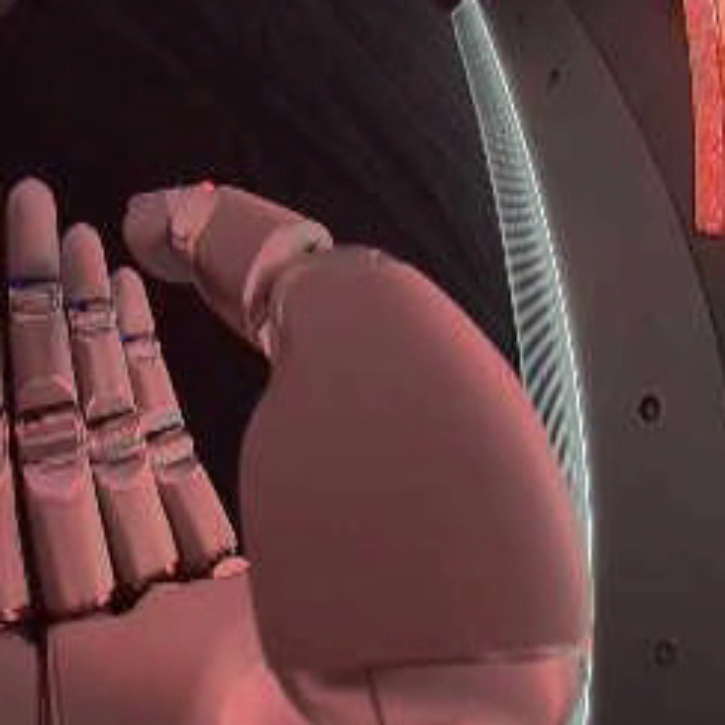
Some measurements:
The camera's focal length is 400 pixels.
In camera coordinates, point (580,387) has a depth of 1.634m.
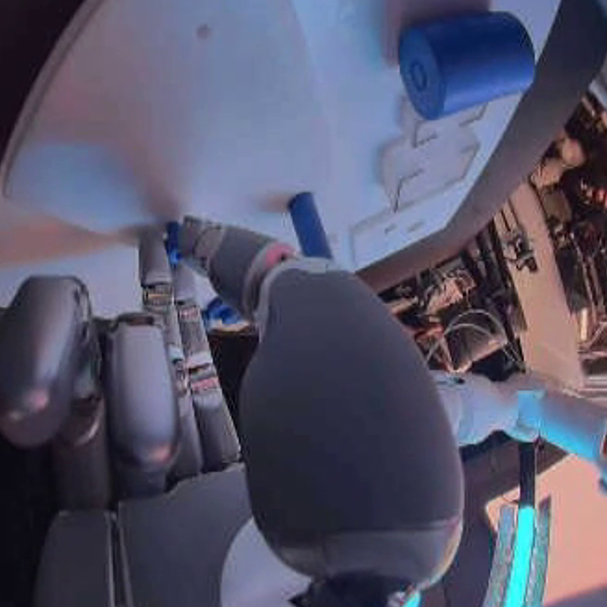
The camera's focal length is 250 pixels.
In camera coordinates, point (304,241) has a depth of 0.148m.
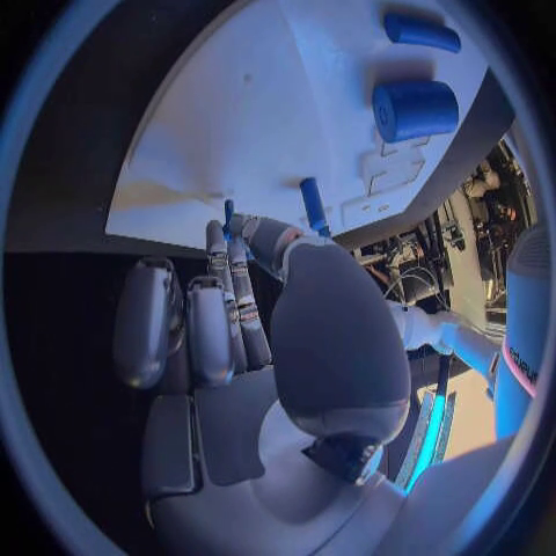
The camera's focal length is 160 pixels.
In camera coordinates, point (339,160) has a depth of 0.132m.
